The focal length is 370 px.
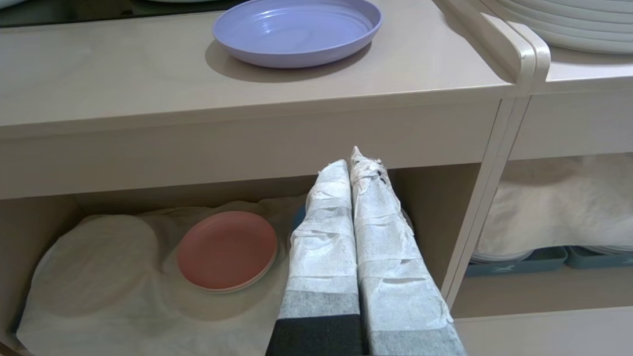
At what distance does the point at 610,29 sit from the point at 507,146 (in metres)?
0.14

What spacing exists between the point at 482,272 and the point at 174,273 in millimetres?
612

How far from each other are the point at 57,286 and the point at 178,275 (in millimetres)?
239

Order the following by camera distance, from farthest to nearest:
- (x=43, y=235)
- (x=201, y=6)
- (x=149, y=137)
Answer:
(x=43, y=235), (x=201, y=6), (x=149, y=137)

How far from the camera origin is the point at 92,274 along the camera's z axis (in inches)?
29.19

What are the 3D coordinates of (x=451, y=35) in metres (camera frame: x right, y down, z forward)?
(0.161, -0.171, 0.449)

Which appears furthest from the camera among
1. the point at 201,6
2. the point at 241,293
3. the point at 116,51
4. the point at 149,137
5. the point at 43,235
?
the point at 43,235

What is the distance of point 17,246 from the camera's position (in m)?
0.73

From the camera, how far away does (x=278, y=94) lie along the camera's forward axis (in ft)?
1.21

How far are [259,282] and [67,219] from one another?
1.715 feet

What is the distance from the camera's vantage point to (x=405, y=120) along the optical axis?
0.38 meters

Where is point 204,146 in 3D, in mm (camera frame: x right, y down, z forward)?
(-115, -32, 387)

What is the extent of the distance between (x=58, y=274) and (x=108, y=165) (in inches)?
19.47

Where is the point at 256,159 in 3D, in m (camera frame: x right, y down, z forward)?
(-0.064, -0.019, 0.403)

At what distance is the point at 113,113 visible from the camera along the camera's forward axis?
1.185ft

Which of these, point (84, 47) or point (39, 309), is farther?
point (39, 309)

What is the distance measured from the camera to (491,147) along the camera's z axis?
42.1 cm

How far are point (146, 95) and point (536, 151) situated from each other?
43.7 cm

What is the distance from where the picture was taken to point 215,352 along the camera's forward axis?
635 millimetres

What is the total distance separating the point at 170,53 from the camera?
45.0cm

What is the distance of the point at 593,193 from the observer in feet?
2.09

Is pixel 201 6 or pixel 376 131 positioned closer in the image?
pixel 376 131

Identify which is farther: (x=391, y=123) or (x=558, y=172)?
(x=558, y=172)
